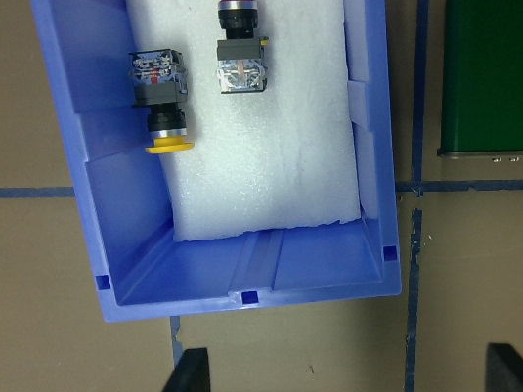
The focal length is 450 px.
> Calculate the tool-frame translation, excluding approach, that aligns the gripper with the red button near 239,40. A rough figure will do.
The gripper should go 0.06 m left and 0.15 m up.
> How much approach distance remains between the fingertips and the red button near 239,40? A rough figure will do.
0.20 m forward.
